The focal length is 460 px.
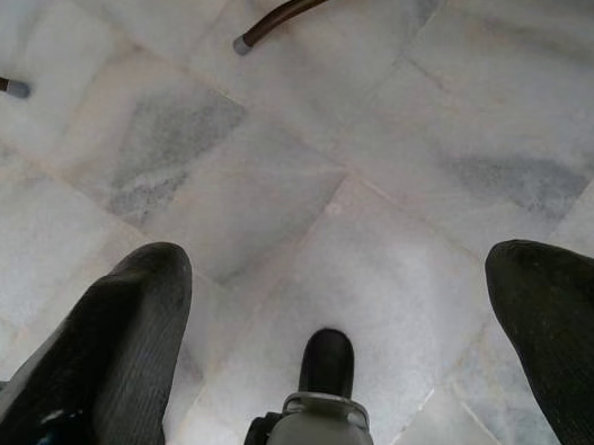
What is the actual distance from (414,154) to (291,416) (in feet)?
1.554

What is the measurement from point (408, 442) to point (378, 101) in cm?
49.9

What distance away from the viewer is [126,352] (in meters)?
0.063

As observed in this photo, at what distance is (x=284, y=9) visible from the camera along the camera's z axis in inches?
25.39

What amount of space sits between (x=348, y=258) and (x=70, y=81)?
55.5cm

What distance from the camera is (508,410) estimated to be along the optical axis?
0.629m

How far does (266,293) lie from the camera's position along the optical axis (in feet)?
2.213

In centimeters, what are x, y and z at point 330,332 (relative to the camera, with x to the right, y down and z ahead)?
(4.7, 15.8, 65.5)

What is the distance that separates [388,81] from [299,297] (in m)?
0.360

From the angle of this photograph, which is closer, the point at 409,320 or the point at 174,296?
the point at 174,296

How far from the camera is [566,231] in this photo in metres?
0.662

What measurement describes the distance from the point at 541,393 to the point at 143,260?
3.07 inches

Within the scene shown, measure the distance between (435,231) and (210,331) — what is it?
36.4 cm

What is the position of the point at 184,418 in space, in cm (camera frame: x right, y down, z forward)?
(-16.5, 28.6, 65.4)

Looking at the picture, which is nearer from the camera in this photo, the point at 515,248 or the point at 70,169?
the point at 515,248

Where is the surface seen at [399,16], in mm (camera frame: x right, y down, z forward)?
(162, -327, 727)

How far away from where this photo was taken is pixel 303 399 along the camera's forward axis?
0.356 metres

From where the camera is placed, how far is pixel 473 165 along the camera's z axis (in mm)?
685

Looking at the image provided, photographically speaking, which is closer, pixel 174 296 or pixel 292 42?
pixel 174 296

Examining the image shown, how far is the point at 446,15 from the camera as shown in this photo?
0.722 meters

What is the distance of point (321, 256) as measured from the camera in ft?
2.224
